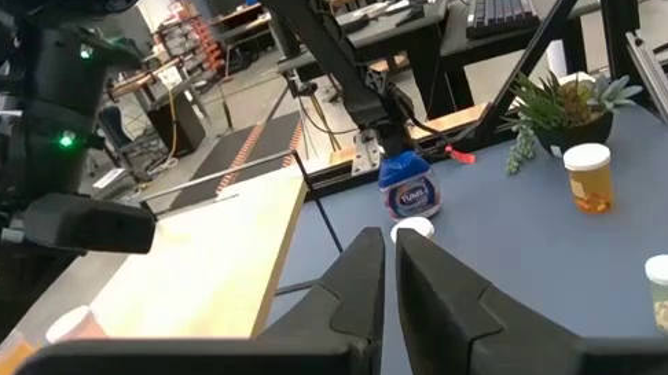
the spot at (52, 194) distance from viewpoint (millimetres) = 259
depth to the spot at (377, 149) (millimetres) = 789
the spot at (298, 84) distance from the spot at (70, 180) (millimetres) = 1000
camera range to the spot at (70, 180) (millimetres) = 296
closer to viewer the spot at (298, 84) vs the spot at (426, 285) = spot at (426, 285)
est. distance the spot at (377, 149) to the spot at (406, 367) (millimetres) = 445
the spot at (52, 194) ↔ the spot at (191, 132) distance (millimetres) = 3972
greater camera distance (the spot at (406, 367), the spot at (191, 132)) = spot at (191, 132)
